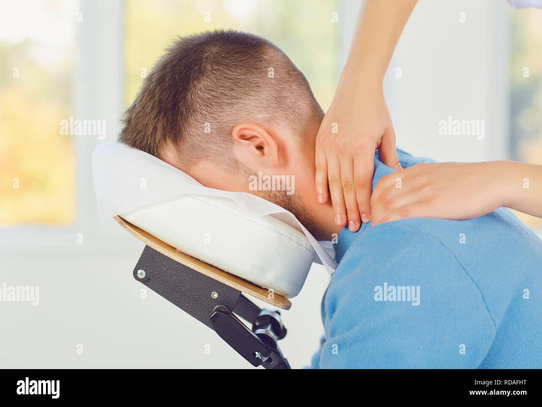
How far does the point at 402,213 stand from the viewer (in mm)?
675

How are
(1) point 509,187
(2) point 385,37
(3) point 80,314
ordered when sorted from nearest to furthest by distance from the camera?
(1) point 509,187, (2) point 385,37, (3) point 80,314

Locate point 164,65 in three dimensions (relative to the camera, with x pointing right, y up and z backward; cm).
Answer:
(-24, 31, -98)

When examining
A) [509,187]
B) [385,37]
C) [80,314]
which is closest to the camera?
[509,187]

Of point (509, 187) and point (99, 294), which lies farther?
point (99, 294)

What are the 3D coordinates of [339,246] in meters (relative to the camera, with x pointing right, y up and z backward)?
(0.14, -0.09, -0.88)

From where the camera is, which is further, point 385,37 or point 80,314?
point 80,314

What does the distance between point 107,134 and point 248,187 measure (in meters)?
1.71

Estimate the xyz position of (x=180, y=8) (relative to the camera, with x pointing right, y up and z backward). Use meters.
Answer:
(-0.49, 1.06, -2.41)

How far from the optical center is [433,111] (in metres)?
2.33

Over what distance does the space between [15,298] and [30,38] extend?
138 centimetres

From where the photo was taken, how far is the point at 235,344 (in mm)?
835

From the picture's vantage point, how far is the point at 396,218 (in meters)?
0.68

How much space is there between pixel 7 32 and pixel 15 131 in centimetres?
53

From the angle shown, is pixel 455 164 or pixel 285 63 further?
pixel 285 63

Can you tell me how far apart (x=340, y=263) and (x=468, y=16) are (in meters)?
2.19

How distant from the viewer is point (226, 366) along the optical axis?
2.22 m

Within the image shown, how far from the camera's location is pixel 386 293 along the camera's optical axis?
0.60 meters

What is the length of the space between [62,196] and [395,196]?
2204 mm

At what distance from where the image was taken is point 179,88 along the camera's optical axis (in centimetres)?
94

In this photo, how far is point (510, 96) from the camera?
106 inches

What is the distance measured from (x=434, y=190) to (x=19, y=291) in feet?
7.19
